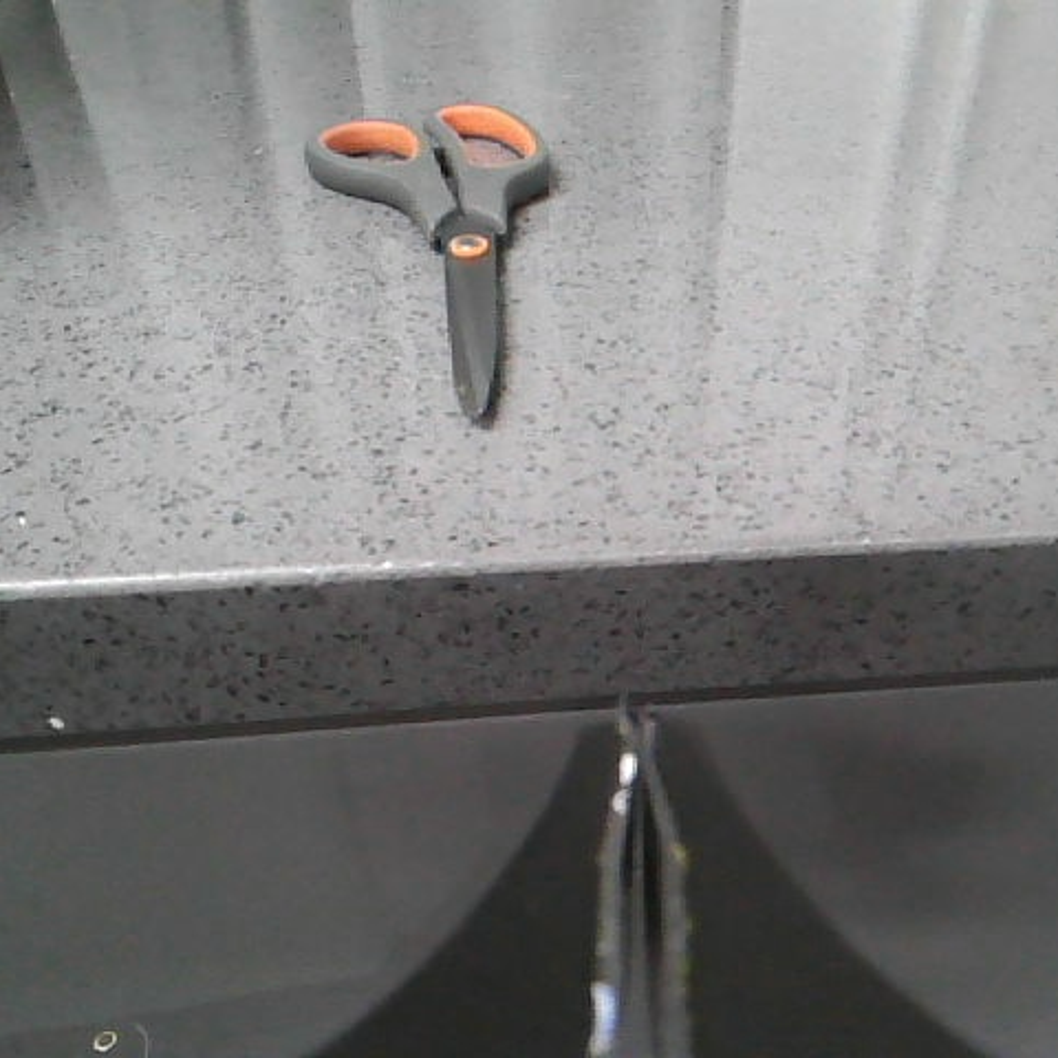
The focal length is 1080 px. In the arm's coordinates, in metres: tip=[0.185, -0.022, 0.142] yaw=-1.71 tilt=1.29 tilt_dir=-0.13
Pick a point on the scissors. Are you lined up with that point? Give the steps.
Scissors: pixel (391, 164)
Going straight down, the gripper lands at: (653, 1002)
Gap right in the picture: about -0.078 m
Gap up in the picture: about 0.273 m
Picture right, in the arm's axes = (cos(yaw), sin(yaw)) = (cos(-1.71), sin(-1.71)) = (-0.139, -0.990)
Picture up, in the arm's axes = (-sin(yaw), cos(yaw)) = (0.990, -0.139)
Move = gap right * picture right + gap up * picture up = -0.078 * (-0.139, -0.990) + 0.273 * (0.990, -0.139) = (0.281, 0.039) m
New position = tip + move = (0.185, -0.022) + (0.281, 0.039) = (0.466, 0.017) m
Distance to move = sqrt(0.281^2 + 0.039^2) = 0.284 m
Lined up (within 0.02 m)? 0.284 >= 0.02, so no
